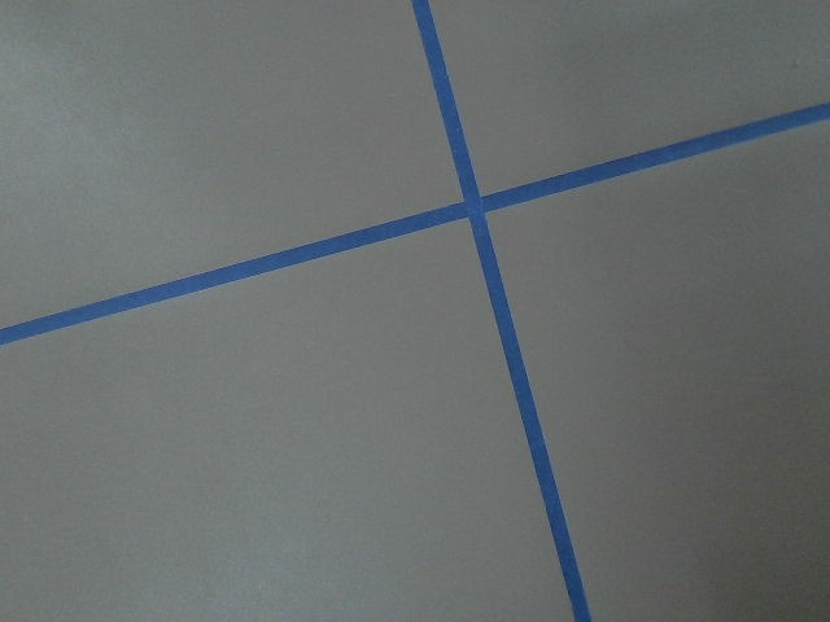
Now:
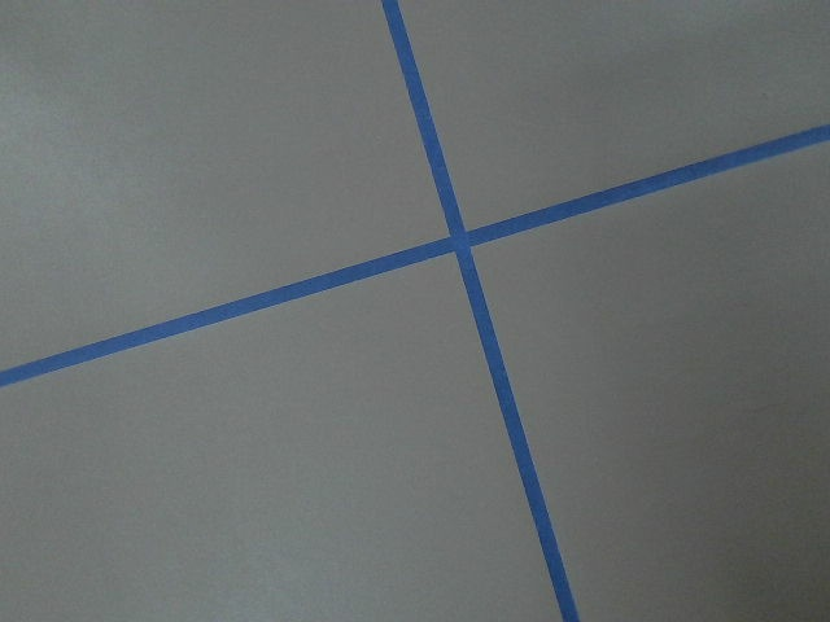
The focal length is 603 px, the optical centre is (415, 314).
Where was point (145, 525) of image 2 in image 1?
[143, 491]
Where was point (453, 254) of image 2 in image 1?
[466, 220]
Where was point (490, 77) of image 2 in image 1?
[510, 36]
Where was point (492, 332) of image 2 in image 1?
[504, 301]
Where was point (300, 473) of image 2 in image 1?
[303, 441]
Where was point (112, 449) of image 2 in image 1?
[110, 412]
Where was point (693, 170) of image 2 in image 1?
[715, 139]
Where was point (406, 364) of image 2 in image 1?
[415, 332]
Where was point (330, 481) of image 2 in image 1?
[334, 450]
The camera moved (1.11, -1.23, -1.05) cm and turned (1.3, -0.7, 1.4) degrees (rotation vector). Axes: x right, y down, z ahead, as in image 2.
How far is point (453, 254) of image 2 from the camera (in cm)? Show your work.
In image 1: (466, 220)
Lens distortion: small
Without the rotation = (466, 220) rotated by (-1.3, 0.7, -1.4) degrees = (471, 233)
Disparity in y = 233 - 254 = -21 px
Pixels from centre = 233 - 314 = -81 px
Depth = (focal length * move down - pixels from centre * move ahead) / disparity = (603 * (-1.23) - (-81) * (-1.05)) / (-21) = (-741.69 - 85.05) / (-21) = -826.74 / (-21) = 39.4 cm
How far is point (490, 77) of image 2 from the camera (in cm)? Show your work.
In image 1: (510, 36)
Lens distortion: small
Without the rotation = (510, 36) rotated by (-1.3, 0.7, -1.4) degrees = (510, 50)
Disparity in y = 50 - 77 = -27 px
Pixels from centre = 50 - 314 = -264 px
Depth = (focal length * move down - pixels from centre * move ahead) / disparity = (603 * (-1.23) - (-264) * (-1.05)) / (-27) = (-741.69 - 277.2) / (-27) = -1018.89 / (-27) = 37.7 cm
